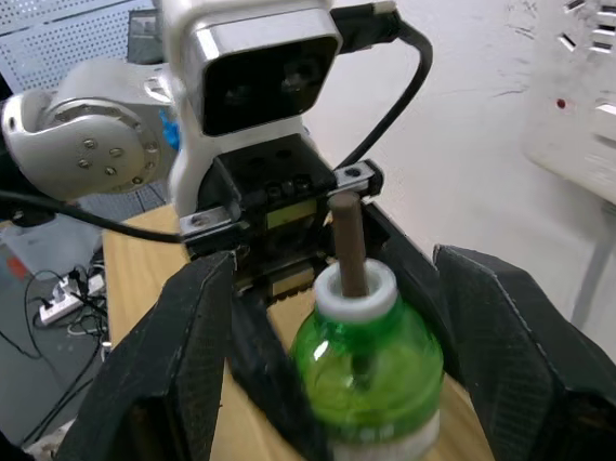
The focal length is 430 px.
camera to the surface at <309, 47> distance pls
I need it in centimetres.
Approximately 11.3 cm.
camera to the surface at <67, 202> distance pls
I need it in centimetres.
Approximately 23.1 cm.
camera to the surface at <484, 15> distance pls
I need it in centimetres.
Approximately 24.3 cm.
